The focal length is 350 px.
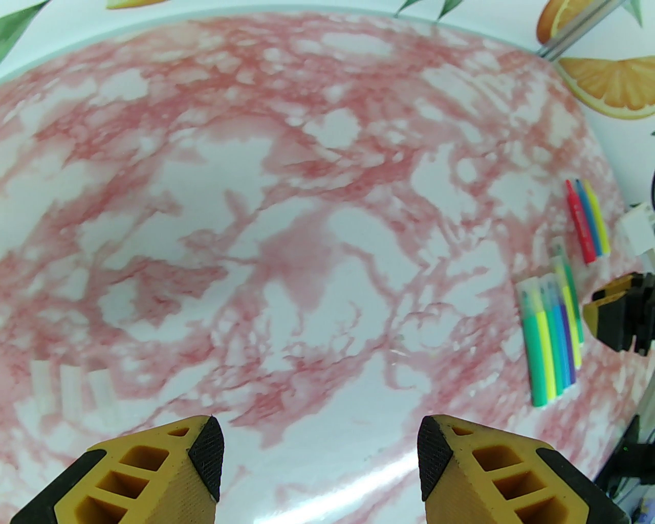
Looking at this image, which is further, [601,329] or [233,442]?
[601,329]

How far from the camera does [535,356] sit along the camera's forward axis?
269 mm

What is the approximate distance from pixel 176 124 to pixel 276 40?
138 mm

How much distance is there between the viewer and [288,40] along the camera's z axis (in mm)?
286

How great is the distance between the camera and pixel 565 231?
0.344 meters

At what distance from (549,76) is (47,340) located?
809 millimetres

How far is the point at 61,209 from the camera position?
0.634ft

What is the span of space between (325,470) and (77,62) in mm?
407

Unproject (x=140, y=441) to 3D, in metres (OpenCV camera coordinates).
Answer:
(-0.045, 0.045, 0.069)

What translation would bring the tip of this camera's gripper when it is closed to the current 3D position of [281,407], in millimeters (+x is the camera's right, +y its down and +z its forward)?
(-19, 46, 118)

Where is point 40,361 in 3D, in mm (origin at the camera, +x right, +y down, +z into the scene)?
(-188, 65, 165)

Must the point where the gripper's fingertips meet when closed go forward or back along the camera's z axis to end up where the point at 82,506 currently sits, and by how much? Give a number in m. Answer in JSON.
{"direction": "back", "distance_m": 0.051}

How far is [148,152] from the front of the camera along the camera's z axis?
22.2 cm

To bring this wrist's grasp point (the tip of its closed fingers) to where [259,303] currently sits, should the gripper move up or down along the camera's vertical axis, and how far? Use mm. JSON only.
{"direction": "up", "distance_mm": 20}

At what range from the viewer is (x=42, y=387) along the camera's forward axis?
0.161 metres

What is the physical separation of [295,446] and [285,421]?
0.064 ft

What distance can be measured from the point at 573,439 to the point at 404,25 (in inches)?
21.99

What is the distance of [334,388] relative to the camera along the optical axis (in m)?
0.222

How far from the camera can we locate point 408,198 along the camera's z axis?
0.276m

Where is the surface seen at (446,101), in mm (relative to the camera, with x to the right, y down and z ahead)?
(139, -177, 327)

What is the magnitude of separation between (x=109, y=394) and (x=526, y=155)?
0.479 m

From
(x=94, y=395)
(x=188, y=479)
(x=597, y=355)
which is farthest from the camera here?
(x=597, y=355)

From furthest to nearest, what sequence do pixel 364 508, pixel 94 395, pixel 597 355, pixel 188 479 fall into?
pixel 597 355 → pixel 364 508 → pixel 94 395 → pixel 188 479

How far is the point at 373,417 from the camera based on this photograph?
0.225 metres

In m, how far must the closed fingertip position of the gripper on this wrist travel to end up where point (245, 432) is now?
0.130

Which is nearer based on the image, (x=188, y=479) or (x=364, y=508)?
(x=188, y=479)

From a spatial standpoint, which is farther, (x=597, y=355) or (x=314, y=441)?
(x=597, y=355)
